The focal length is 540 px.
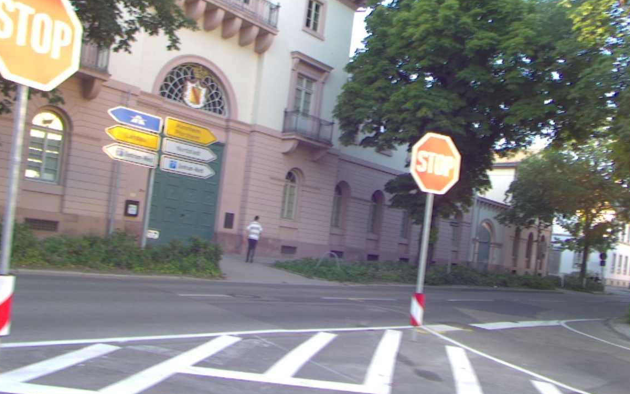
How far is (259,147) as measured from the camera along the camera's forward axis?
78.8 ft

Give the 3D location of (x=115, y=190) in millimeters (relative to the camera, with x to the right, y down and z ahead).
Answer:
(-7046, -200, 19404)

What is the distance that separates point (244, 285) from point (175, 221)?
854 centimetres

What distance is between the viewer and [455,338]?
9354 millimetres

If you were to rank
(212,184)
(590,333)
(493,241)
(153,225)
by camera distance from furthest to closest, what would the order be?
1. (493,241)
2. (212,184)
3. (153,225)
4. (590,333)

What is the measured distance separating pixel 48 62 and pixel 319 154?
21.4 m

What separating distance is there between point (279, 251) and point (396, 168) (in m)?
10.4

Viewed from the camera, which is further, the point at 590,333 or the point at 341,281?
the point at 341,281

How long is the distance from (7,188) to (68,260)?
5.79m

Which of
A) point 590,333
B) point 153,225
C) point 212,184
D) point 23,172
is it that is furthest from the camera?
point 212,184

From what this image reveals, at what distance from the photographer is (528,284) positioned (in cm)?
3140

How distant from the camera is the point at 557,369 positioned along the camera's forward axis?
25.4 ft

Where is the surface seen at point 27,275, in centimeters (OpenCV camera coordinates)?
(-567, 150, 1076)

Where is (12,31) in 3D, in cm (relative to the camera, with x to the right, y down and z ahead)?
(-241, -126, 447)

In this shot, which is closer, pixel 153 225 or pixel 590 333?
pixel 590 333

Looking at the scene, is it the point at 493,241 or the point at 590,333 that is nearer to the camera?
the point at 590,333

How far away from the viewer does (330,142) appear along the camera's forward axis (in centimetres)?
2601

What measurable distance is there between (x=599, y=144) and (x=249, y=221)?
92.1ft

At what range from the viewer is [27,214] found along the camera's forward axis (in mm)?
17298

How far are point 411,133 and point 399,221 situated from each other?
41.2 feet

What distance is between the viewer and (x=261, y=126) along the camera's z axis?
2400cm

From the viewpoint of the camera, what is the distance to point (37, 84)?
15.4 feet

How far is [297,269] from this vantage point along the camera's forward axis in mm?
20257
